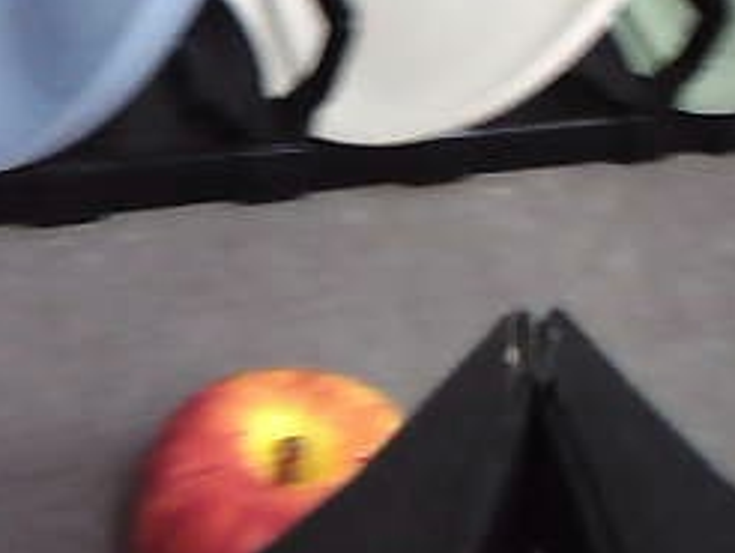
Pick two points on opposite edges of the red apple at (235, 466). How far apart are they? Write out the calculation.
Physical size ≈ 6.5 cm
Edges: (132, 549), (346, 377)
Size in pixels = √((346 − 132)² + (549 − 377)²) = 275 px
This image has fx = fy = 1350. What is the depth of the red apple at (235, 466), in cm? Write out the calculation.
Depth = focal length × physical size ÷ size in pixels = 1350 × 6.5 ÷ 275 = 31.9 cm
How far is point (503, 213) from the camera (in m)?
0.52
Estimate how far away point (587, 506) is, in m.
0.09
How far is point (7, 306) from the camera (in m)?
0.42
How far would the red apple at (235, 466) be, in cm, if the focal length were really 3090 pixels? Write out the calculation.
Depth = focal length × physical size ÷ size in pixels = 3090 × 6.5 ÷ 275 = 73.0 cm
